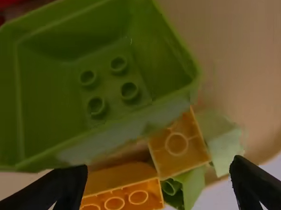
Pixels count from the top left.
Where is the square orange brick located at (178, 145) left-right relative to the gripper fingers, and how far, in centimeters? 1.3 centimeters right
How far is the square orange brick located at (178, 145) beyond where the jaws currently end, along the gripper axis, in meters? 0.016 meters
